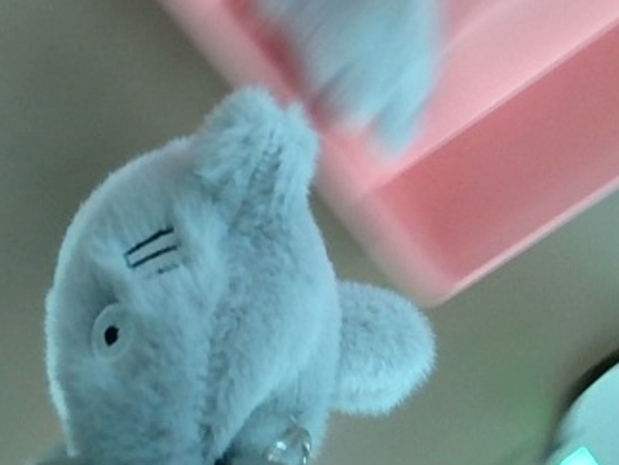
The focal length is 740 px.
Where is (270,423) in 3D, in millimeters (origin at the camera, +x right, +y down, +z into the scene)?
(-8, 37, 150)

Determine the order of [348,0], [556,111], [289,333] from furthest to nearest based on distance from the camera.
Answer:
[556,111]
[348,0]
[289,333]

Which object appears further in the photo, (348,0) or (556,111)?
(556,111)

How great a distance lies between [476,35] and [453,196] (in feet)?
0.31

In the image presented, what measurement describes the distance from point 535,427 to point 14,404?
419mm

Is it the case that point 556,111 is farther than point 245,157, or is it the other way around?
point 556,111

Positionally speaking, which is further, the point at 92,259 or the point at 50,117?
the point at 50,117

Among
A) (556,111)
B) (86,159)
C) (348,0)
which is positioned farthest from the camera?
(556,111)

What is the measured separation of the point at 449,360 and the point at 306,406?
444 millimetres

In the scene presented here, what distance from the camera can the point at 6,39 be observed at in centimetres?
36.6

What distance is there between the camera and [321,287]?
0.17 metres

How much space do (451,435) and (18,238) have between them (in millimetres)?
389

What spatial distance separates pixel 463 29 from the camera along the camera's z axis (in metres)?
0.43

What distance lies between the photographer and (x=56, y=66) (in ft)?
1.25

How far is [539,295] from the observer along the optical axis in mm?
568

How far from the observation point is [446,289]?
41.1 centimetres

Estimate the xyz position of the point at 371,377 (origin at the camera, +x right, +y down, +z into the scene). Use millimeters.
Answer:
(15, 36, 192)

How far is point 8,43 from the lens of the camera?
1.204 ft

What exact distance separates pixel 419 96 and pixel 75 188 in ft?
0.67

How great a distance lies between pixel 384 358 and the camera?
19.4 centimetres

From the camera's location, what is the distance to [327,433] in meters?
0.60

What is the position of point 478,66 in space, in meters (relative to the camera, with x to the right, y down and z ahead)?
(0.100, -0.100, 0.450)

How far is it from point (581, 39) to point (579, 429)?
1.036 ft
